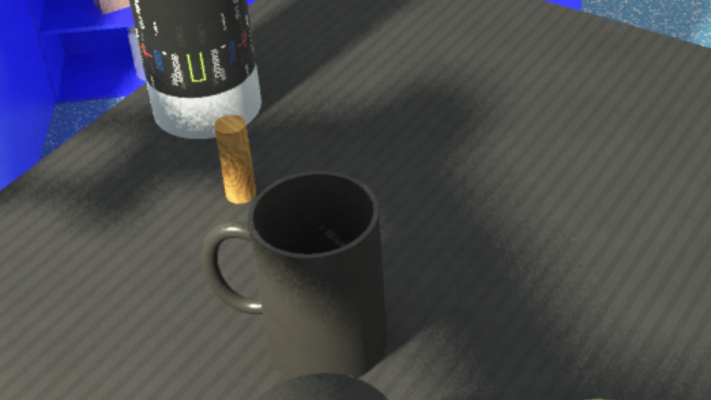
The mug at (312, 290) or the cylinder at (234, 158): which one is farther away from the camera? cylinder
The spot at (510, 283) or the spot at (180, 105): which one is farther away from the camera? spot at (180, 105)
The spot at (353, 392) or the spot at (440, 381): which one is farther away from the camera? spot at (440, 381)
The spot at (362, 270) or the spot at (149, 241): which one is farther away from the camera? spot at (149, 241)
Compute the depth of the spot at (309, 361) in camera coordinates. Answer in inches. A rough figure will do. 29
